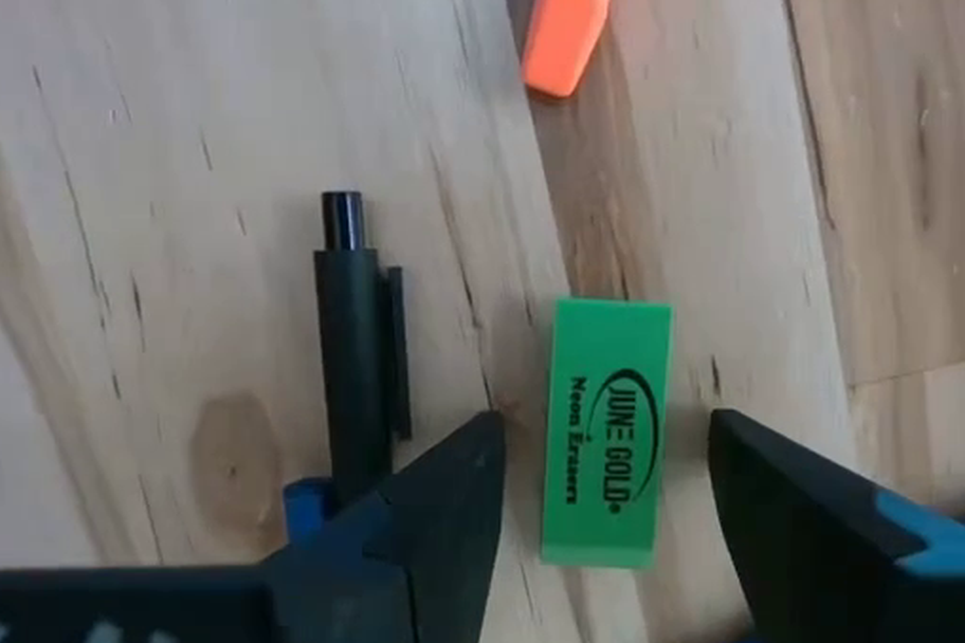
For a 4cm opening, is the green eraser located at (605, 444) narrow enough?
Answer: yes
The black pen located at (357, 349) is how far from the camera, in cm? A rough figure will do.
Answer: I'd say 9cm.
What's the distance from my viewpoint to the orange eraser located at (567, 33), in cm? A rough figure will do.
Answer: I'd estimate 8cm.
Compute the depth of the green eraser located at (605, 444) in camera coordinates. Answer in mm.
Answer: I'd say 92mm.
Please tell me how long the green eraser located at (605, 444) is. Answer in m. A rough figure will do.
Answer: About 0.04m.
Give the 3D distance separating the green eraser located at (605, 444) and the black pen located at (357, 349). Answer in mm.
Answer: Just about 40mm.
